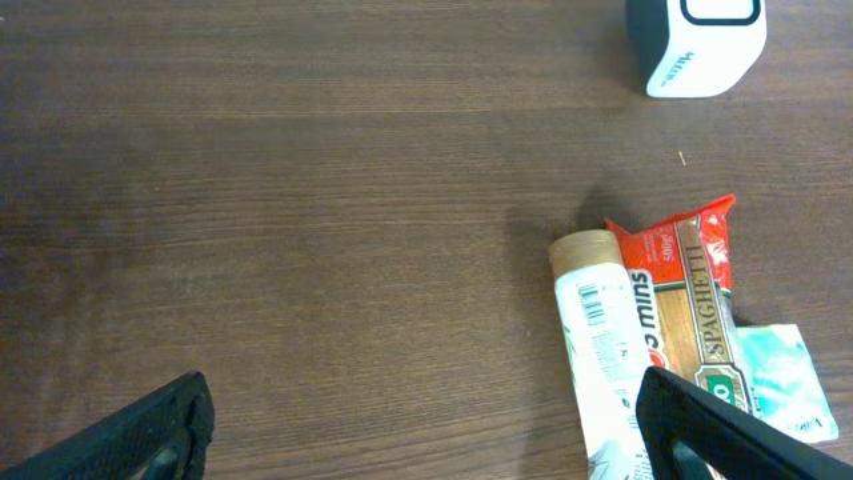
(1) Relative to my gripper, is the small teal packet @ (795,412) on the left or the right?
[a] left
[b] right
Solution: [b]
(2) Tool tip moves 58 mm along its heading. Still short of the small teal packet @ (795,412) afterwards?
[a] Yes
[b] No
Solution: [a]
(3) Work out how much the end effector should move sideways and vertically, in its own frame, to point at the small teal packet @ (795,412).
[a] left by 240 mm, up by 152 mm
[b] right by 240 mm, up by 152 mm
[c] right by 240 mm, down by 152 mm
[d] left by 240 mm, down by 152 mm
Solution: [c]
